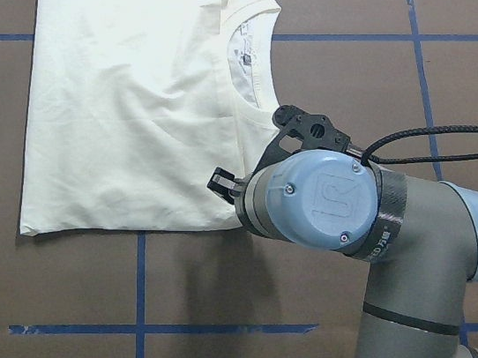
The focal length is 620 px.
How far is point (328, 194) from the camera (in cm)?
46.6
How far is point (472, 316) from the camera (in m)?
0.760
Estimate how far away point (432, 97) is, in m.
0.866
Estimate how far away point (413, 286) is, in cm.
48.3
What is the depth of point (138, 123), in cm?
83.5
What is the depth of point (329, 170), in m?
0.468
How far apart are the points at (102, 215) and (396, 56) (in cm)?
47.8
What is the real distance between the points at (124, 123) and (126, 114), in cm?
1.3
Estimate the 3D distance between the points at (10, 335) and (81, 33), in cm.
41.1
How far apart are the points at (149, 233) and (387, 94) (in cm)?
38.8
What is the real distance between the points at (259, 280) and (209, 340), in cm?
9.7
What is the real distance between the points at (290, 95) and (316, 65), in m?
0.065
